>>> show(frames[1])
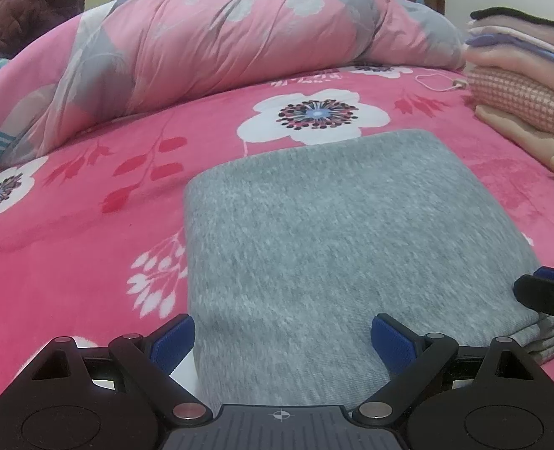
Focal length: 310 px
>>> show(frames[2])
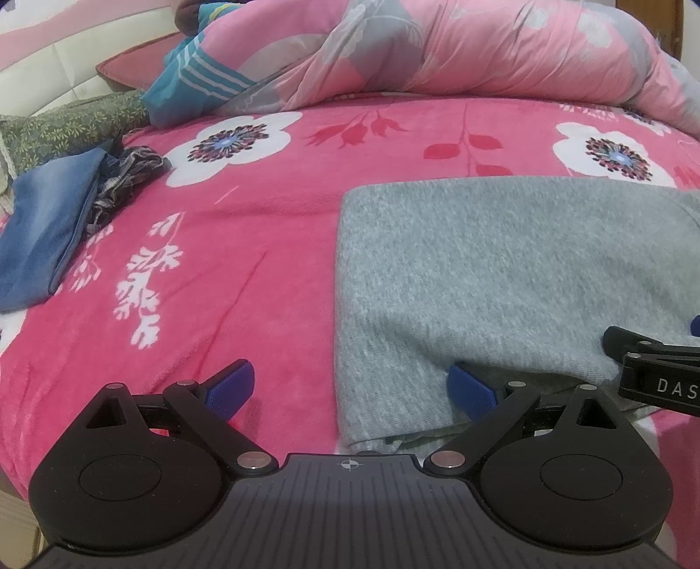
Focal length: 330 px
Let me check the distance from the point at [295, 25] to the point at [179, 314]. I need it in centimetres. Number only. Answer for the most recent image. 49.9
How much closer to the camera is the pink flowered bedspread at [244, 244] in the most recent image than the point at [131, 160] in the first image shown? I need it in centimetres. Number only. 15.1
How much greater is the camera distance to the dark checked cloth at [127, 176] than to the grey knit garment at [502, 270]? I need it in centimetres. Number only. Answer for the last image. 15.1
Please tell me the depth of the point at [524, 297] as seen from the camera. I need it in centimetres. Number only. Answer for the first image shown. 13.4
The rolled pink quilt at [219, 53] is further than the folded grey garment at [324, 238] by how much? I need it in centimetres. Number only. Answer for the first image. 36.0
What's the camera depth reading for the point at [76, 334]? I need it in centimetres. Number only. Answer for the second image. 21.9
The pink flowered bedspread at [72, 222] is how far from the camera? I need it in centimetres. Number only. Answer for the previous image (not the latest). 31.0
